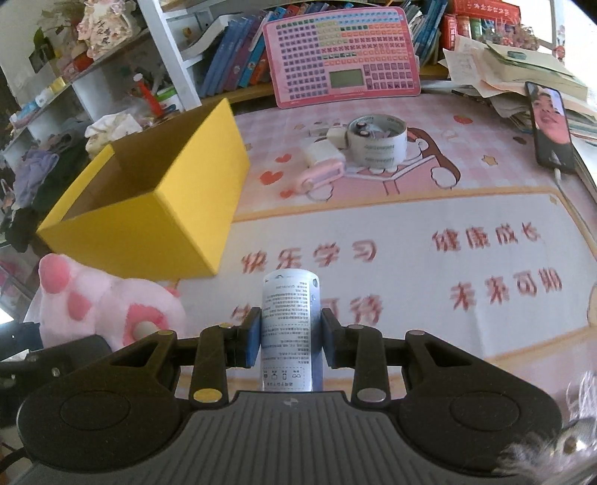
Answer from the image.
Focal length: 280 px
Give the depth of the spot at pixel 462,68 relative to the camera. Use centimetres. That's 37.8cm.
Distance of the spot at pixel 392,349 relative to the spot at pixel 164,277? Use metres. The distance is about 0.281m.
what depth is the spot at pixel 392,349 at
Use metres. I'd estimate 0.085m.
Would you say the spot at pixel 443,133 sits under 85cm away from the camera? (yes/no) yes
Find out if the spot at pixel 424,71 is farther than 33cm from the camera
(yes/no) yes
